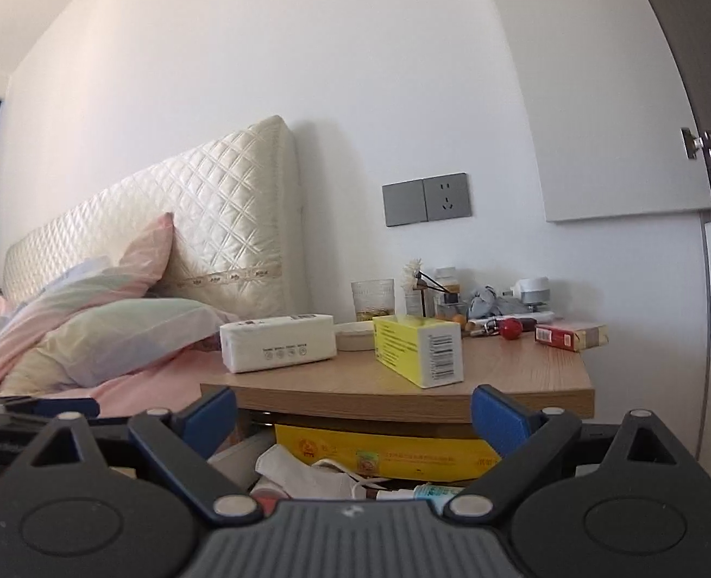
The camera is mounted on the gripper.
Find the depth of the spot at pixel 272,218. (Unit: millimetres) Around 793 millimetres.
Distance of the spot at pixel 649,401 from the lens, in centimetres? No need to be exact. About 60 centimetres.
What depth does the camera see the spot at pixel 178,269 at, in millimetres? About 857 millimetres.
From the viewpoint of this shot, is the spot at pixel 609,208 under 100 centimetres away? Yes
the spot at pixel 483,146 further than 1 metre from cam No
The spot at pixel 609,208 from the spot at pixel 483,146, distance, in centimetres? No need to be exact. approx 27 centimetres
